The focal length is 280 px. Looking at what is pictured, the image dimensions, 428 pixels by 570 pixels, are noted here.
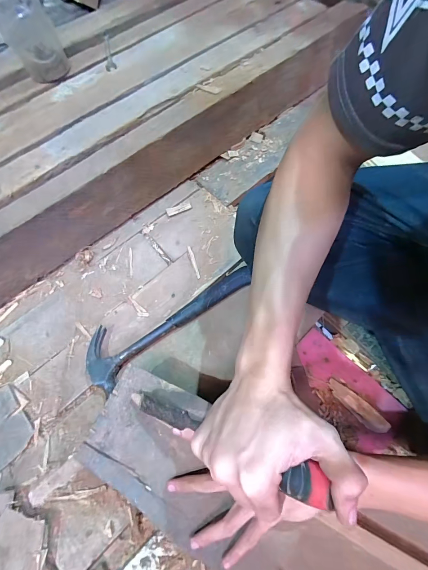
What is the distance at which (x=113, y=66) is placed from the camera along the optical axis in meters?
0.648

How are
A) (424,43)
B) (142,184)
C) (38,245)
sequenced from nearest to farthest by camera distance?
(424,43) → (38,245) → (142,184)

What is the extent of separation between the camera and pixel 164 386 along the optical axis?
1.260 feet

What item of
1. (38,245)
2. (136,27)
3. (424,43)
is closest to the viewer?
(424,43)

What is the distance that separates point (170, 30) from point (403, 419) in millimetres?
964

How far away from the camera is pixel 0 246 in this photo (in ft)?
1.538

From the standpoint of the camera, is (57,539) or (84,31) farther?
(84,31)

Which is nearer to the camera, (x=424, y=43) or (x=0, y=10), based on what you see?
(x=424, y=43)

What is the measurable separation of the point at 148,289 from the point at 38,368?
0.732ft

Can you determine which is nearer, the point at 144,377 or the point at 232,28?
the point at 144,377

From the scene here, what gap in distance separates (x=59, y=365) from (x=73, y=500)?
0.196 m

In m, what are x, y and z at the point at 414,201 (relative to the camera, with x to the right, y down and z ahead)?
(0.254, -0.106, 0.348)

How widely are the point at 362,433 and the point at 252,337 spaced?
302 millimetres

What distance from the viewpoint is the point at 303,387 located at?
0.445 metres

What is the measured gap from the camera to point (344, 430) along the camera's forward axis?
42.5cm

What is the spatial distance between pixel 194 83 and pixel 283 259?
532 millimetres

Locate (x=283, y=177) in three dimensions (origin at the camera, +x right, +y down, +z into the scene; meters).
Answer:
(0.070, -0.109, 0.279)

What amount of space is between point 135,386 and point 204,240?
310mm

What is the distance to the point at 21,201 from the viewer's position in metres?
0.494

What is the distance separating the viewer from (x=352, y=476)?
17.6 cm

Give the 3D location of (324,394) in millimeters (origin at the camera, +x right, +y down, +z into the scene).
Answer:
(175, 172, 447)

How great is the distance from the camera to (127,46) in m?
0.681

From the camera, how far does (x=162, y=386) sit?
384 mm
